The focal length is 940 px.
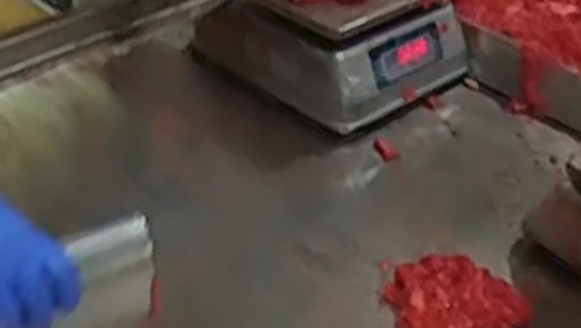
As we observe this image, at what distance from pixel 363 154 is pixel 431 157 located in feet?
0.268

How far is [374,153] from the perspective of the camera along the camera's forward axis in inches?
40.79

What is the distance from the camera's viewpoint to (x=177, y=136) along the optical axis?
3.530 ft

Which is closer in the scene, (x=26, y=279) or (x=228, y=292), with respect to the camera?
(x=26, y=279)

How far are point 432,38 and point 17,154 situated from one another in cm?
49.2

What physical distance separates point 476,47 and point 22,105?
55.1cm

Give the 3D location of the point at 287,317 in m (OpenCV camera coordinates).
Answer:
(-0.003, 0.136, 0.839)

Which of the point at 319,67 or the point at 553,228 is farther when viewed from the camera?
the point at 319,67

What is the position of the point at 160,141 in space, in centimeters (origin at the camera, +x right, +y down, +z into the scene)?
(-14.7, -2.6, 107.3)

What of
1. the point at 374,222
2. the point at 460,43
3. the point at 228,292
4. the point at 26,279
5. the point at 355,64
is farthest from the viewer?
the point at 460,43

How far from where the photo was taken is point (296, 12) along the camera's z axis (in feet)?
3.442

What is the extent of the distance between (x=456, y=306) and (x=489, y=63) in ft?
1.401

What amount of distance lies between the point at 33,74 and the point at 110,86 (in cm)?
10.5

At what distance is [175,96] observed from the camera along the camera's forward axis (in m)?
1.140

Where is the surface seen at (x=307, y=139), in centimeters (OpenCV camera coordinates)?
(1.8, -2.6, 103.7)

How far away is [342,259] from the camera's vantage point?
900mm

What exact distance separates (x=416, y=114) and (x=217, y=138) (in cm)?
24.1

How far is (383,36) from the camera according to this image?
1.065 metres

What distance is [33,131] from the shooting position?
106.7cm

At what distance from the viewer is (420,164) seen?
41.14 inches

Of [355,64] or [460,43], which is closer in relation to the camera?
[355,64]

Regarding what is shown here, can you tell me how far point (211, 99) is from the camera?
1.137 metres

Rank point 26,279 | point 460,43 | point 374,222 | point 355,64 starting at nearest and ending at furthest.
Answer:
point 26,279
point 374,222
point 355,64
point 460,43
